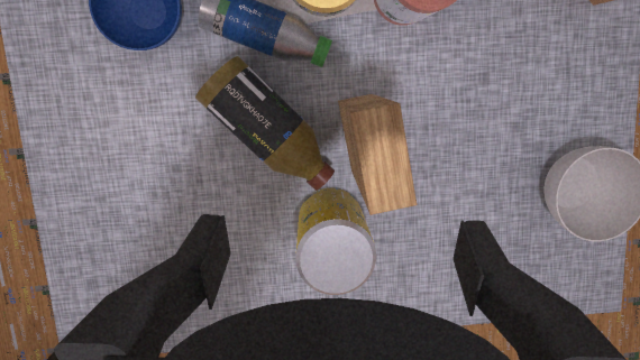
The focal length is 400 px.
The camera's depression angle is 75 deg.
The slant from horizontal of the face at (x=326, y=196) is 90 deg.
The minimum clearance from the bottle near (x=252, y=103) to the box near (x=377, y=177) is 19 mm.
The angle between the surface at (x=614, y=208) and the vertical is 22 deg.
